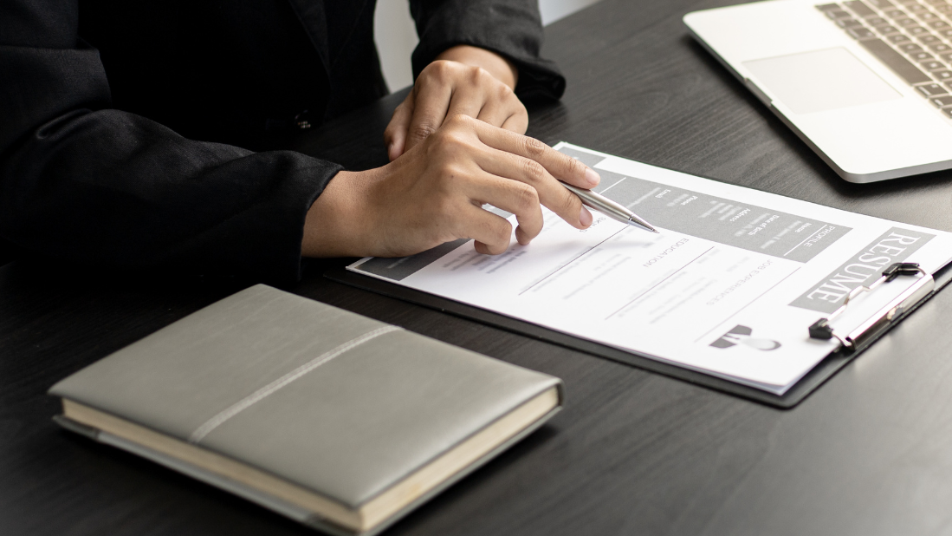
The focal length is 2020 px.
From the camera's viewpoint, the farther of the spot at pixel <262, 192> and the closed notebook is the spot at pixel <262, 192>.
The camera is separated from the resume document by 116.1 cm.
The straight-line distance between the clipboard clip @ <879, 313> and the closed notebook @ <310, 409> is 31.2 cm.
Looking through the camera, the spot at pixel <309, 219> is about 119.8 cm away.
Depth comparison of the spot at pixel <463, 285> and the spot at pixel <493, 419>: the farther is the spot at pixel <463, 285>.
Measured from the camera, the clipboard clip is 110.6 cm away.
